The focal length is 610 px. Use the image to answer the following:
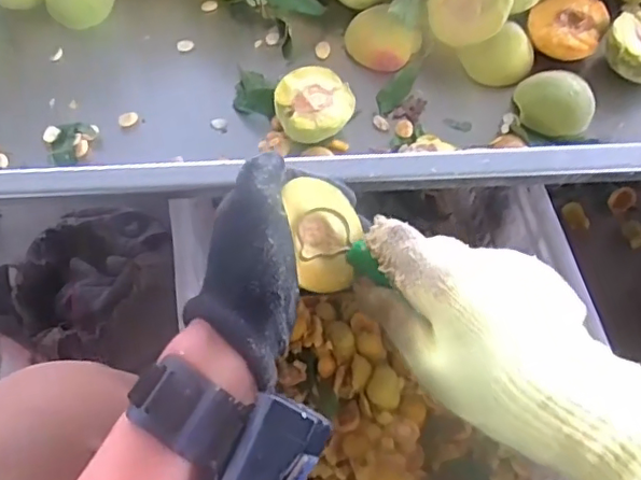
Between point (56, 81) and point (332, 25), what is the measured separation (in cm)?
25.4

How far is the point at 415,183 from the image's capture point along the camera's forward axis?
42.2cm

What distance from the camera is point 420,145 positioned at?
47.7 cm

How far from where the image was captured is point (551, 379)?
0.943 feet

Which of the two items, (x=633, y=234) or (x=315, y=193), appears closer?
(x=315, y=193)

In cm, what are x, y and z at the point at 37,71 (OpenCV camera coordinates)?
(-25.6, -15.3, 54.0)

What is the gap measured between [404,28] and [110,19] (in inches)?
10.70

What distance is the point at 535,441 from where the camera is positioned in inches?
11.09

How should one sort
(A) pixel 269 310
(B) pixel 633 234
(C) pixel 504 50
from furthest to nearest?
(B) pixel 633 234
(C) pixel 504 50
(A) pixel 269 310

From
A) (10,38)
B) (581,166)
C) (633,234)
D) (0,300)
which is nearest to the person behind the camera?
(581,166)

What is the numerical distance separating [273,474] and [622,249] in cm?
78.7

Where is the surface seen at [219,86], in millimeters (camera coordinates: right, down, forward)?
(-87, -131, 518)

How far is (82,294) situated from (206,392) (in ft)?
1.576

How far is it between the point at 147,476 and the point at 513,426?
173 mm

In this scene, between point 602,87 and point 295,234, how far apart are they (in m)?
0.320

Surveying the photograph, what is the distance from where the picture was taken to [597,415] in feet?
0.906

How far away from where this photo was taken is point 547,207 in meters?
0.571

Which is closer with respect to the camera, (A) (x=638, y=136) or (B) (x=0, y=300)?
(A) (x=638, y=136)

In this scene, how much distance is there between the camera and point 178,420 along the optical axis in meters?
0.281

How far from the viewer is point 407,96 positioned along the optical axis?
0.509m

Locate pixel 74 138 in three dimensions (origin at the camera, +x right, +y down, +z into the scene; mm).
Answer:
(-201, -83, 490)

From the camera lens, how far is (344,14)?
56.9 centimetres
